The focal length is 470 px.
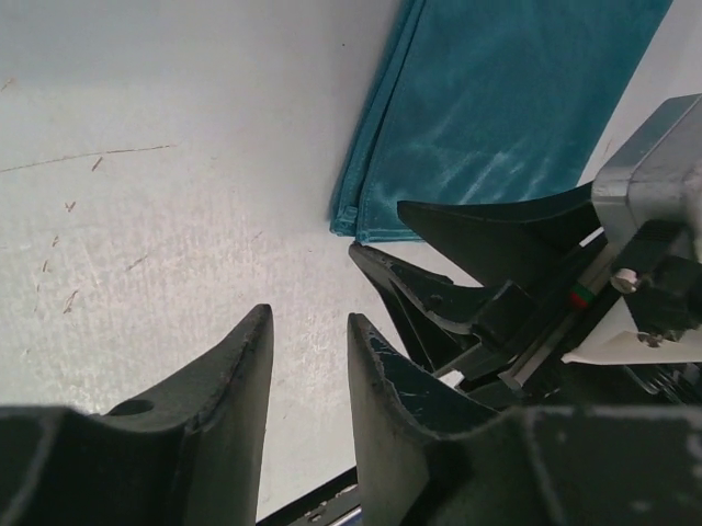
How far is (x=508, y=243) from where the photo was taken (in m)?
0.218

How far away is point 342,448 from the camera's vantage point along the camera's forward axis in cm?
39.6

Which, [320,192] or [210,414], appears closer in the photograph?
[210,414]

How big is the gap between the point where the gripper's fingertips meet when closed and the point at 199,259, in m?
0.093

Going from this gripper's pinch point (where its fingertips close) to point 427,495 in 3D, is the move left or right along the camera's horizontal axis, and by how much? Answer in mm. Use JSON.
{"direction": "right", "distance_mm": 23}

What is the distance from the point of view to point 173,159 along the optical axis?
189 millimetres

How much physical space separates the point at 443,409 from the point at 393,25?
203 mm

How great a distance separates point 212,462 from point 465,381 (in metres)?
0.169

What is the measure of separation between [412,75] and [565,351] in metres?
0.157

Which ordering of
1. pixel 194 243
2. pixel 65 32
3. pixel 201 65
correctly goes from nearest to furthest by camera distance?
pixel 65 32 → pixel 201 65 → pixel 194 243

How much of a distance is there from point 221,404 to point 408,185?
226mm

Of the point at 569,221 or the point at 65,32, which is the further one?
the point at 569,221

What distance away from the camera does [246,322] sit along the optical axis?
0.418 ft

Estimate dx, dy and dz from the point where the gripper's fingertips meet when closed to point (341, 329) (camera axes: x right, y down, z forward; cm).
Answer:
(0.7, 2.6, 16.7)

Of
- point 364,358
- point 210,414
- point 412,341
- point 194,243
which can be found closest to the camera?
point 210,414

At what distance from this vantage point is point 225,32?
17.8cm

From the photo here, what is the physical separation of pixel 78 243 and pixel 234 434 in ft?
0.459

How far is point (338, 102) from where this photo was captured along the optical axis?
22.7 centimetres

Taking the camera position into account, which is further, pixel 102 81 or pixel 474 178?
pixel 474 178

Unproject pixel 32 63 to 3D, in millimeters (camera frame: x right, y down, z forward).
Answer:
(-103, -65, 144)

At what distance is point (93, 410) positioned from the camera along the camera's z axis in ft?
0.724

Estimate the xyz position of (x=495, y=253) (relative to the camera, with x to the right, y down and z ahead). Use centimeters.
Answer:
(6.8, -0.4, 23.0)

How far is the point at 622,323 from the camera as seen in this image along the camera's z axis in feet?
0.495

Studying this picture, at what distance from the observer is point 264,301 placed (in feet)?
0.850

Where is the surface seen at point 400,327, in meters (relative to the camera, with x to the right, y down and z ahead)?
(0.025, 0.034, 0.249)

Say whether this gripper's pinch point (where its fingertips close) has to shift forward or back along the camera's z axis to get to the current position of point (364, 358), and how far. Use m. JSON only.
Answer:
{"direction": "back", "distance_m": 0.046}

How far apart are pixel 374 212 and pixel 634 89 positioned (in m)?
0.284
